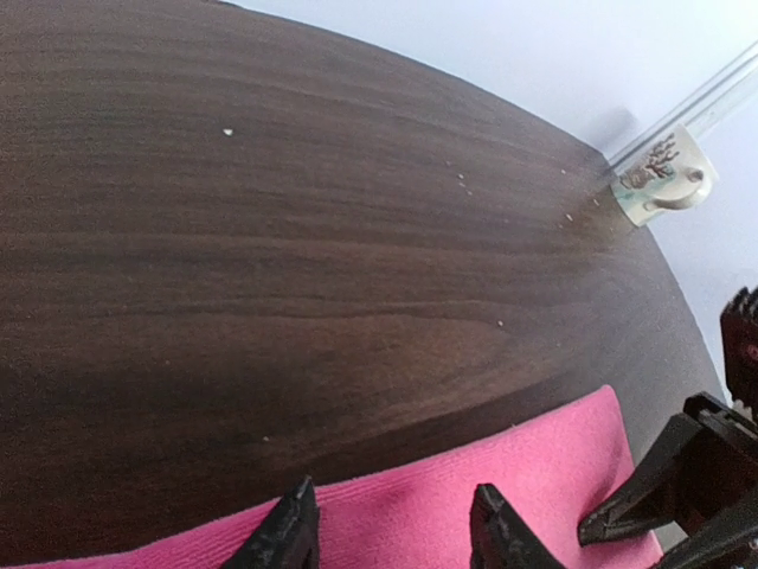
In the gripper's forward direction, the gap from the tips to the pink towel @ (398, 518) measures 0.7 cm.
